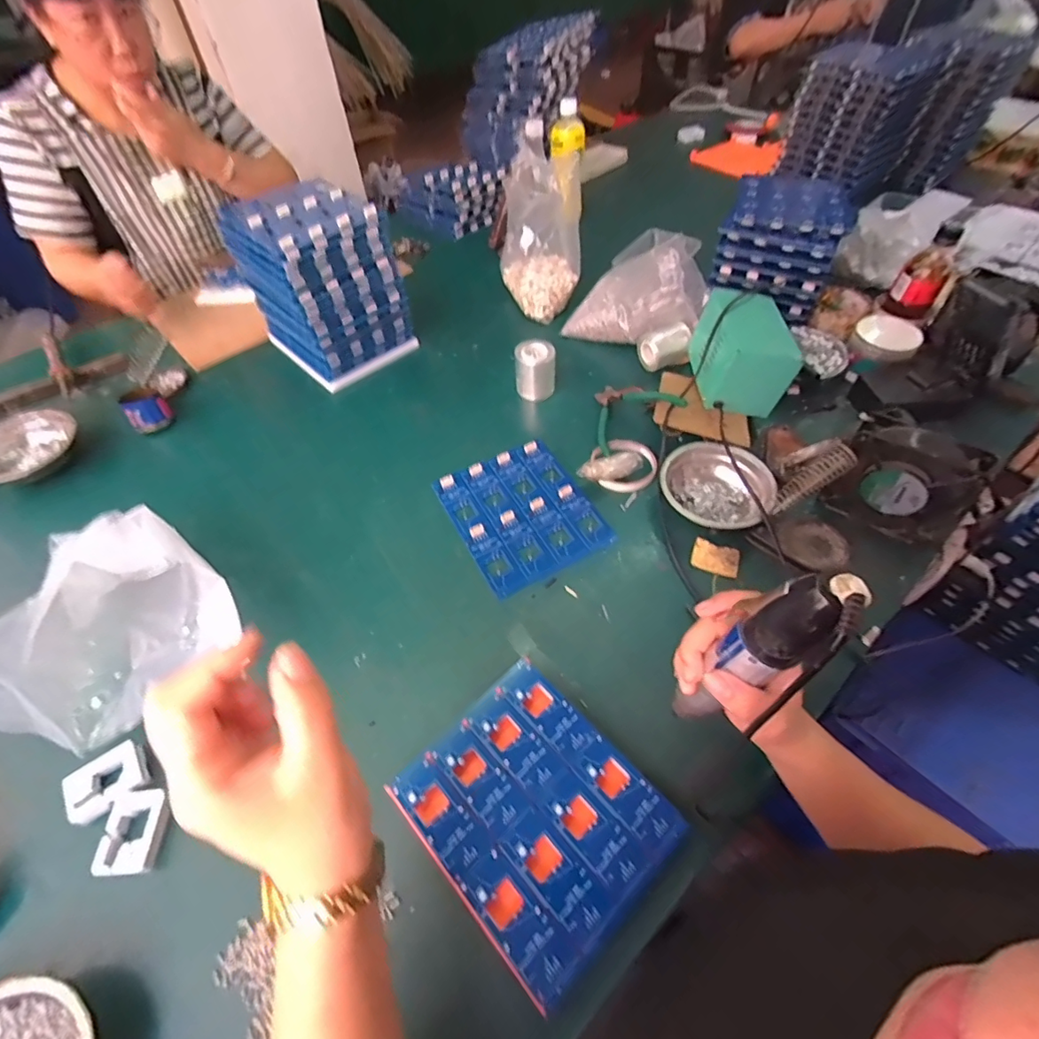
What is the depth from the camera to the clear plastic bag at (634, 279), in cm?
81.2
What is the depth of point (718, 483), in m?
0.584
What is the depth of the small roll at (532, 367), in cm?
76.5
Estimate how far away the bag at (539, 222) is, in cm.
86.8
